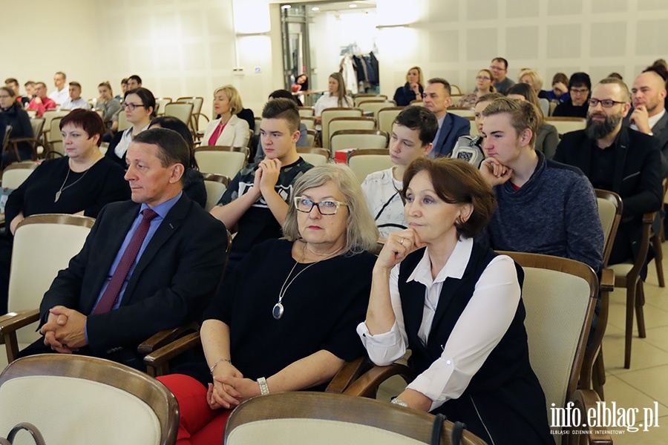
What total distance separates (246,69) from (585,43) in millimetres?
6824

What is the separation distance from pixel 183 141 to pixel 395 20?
1033cm

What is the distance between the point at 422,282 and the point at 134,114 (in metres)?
3.72

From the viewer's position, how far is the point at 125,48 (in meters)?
15.0

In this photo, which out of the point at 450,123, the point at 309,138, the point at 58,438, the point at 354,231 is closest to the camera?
the point at 58,438

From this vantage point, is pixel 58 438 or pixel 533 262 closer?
pixel 58 438

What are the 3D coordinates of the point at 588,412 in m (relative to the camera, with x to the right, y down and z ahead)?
(0.63, 0.47, 1.61)

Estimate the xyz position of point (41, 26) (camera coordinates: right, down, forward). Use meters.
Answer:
(-6.42, -4.32, 14.25)

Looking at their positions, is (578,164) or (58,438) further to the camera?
(578,164)

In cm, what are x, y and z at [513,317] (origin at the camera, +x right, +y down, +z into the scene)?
(49, 26, 176)

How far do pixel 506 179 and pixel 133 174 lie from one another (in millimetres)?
1475

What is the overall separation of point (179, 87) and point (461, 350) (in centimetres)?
1383

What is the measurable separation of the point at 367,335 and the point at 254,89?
12.5 m

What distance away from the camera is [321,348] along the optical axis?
2.07 metres

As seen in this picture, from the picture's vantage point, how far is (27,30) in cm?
1400

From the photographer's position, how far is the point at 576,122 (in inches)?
219

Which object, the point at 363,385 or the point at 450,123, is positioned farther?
the point at 450,123

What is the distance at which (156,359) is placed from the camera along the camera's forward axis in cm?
212

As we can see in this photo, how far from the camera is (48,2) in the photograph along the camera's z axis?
47.0 ft

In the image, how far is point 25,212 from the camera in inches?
146

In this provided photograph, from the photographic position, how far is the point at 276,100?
3.44m

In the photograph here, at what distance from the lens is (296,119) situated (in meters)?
3.40

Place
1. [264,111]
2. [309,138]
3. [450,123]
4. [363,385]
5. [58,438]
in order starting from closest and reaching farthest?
[58,438] → [363,385] → [264,111] → [450,123] → [309,138]
